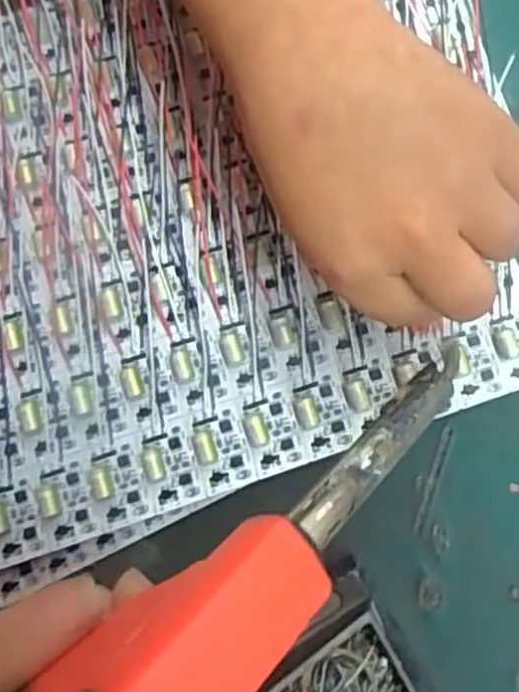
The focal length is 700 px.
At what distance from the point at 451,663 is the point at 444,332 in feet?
0.45

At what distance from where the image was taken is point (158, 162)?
1.058 feet

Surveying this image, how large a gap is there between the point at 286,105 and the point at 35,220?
15.9cm

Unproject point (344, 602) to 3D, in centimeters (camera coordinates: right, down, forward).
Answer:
(3.7, 10.0, 30.7)

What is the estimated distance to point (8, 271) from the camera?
13.06 inches

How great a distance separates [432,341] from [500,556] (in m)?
0.10

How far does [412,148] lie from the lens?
208mm

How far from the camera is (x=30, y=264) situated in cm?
33.1

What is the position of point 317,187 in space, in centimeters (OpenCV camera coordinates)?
(1.9, -5.2, 22.0)

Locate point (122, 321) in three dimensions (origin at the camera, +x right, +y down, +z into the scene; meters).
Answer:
(-0.058, -0.013, 0.322)

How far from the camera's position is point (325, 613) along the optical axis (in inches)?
12.08

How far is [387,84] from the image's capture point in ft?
0.68

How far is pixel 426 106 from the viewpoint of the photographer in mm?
208

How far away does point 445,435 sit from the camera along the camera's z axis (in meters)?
0.32

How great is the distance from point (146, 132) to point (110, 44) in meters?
0.05

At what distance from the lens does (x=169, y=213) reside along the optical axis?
0.32m

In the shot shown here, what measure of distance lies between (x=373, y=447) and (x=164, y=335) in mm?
123
